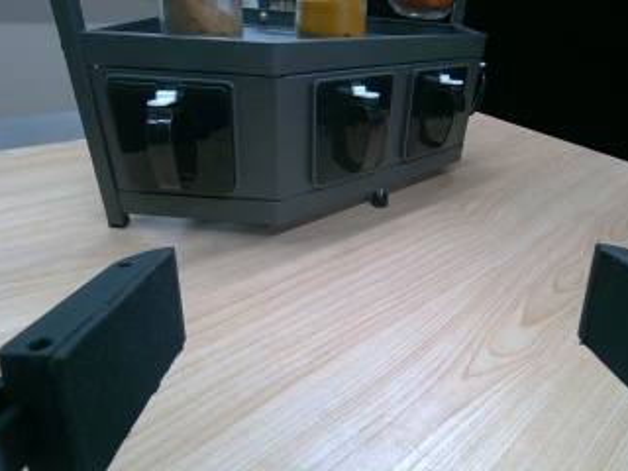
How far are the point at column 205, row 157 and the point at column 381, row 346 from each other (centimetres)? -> 20.1
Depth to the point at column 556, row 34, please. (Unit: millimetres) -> 1009
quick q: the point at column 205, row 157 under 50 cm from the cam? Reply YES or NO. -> YES
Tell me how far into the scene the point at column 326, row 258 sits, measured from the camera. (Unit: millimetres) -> 382
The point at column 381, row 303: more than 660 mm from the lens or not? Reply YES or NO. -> NO
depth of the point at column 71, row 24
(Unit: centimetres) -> 30.5
